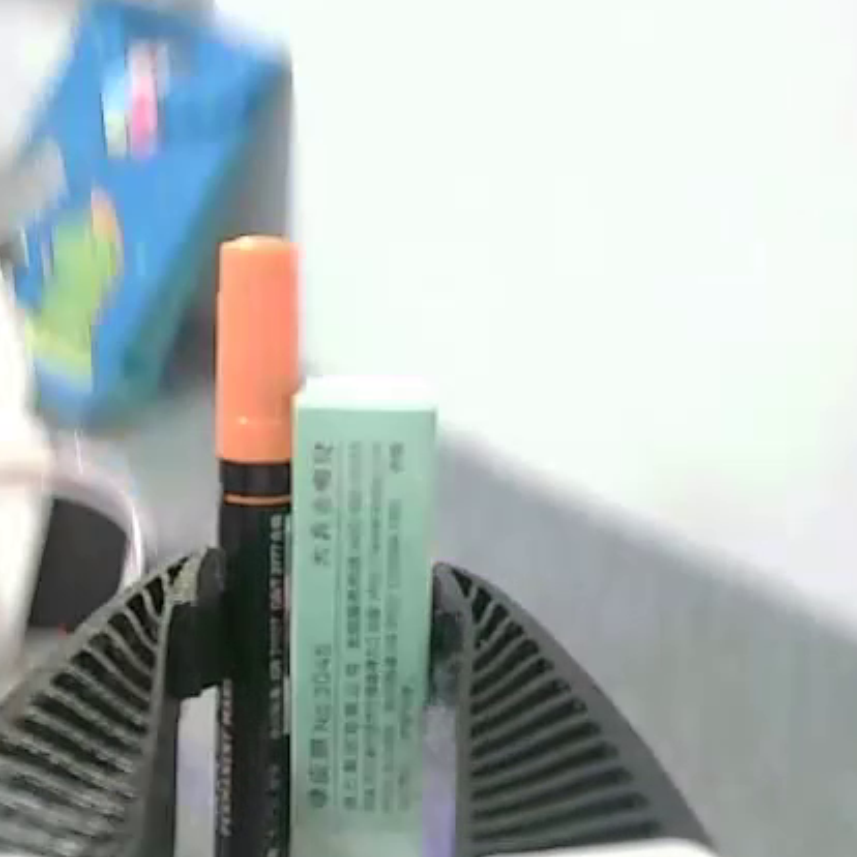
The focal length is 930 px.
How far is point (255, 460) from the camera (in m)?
0.122
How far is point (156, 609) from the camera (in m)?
0.116
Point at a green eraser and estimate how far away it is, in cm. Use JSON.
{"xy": [363, 460], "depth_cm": 11.4}
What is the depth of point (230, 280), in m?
0.118
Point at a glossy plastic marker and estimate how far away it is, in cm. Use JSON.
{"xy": [257, 268], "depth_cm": 11.7}
